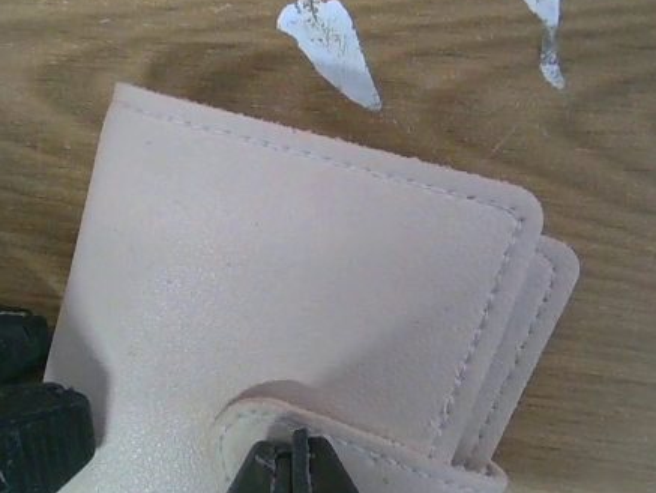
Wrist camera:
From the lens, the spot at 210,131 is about 0.091 metres away.
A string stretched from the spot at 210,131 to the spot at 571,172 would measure 0.059 metres.
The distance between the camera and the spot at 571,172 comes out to 0.100 metres.
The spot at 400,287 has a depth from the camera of 0.091 metres.
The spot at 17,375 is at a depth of 0.110 metres.
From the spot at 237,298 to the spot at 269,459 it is 0.025 metres.
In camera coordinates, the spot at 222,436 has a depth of 0.096 metres.
